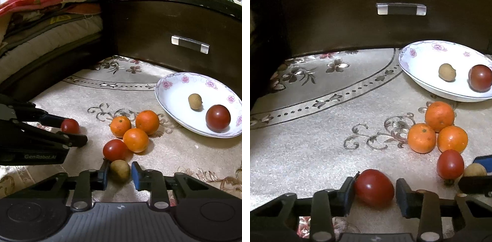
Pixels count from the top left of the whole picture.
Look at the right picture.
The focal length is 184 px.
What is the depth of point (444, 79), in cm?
26.0
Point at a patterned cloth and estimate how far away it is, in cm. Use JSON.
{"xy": [305, 141], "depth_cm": 20.0}
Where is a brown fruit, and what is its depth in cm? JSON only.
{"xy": [473, 169], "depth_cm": 14.9}
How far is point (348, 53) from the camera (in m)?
0.320
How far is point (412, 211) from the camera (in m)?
0.098
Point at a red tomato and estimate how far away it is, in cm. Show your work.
Pixel: (374, 187)
Endpoints: (366, 205), (382, 172)
Apparent size = sqrt((382 - 366)^2 + (205 - 172)^2) = 37 px
Physical size: about 2.9 cm
Depth = focal length * physical size / apparent size = 184 * 2.9 / 37 = 14.4 cm
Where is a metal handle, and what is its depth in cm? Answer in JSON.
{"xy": [400, 8], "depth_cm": 25.9}
